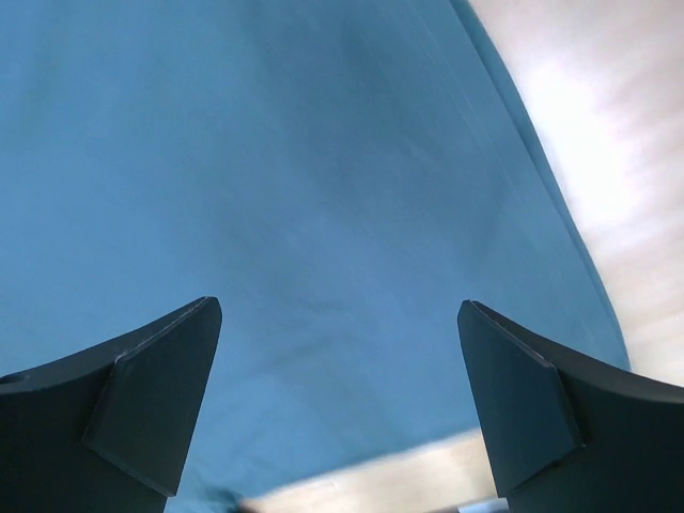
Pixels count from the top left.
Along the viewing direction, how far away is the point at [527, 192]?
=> 24.6 centimeters
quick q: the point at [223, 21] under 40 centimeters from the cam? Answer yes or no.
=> yes
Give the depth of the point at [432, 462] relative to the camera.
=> 34.7 centimeters
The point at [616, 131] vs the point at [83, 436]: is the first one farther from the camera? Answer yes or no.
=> yes
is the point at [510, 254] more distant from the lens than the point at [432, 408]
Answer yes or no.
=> no
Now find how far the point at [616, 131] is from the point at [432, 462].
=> 27.9 centimeters
